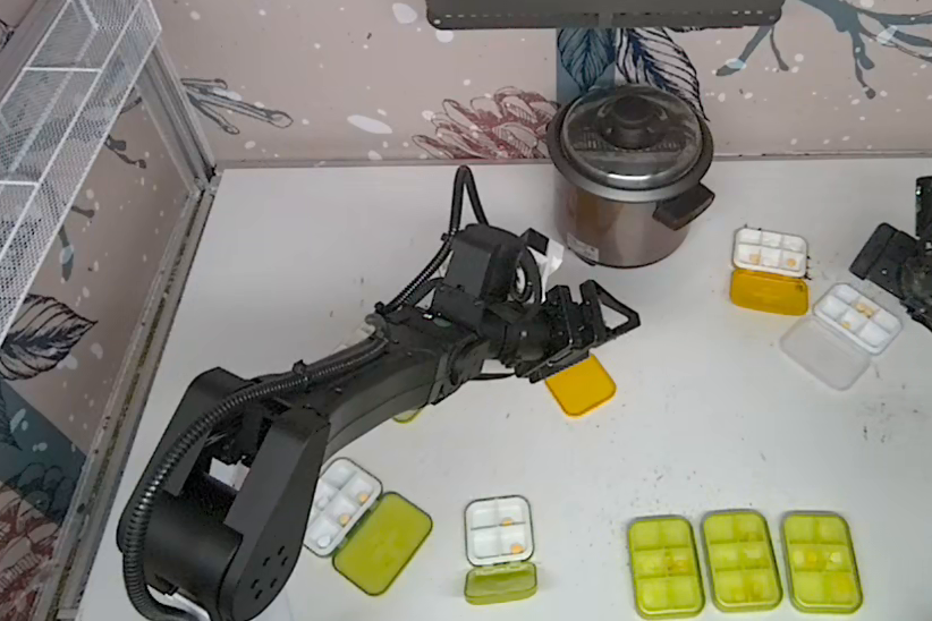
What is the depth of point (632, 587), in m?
0.838
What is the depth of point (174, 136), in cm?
121.1
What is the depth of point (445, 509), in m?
0.894
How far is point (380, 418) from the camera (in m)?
0.612
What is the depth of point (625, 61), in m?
1.163
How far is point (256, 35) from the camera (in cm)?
110.5
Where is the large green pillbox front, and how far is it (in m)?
(742, 554), 0.859 m
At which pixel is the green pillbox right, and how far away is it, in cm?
(820, 554), 85.8 cm
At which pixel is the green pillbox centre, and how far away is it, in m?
(664, 562), 0.853 m
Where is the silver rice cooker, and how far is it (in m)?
(628, 160), 0.983 m
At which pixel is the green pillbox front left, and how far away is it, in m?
(372, 533), 0.879 m
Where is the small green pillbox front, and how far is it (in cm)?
(500, 533), 87.6 cm
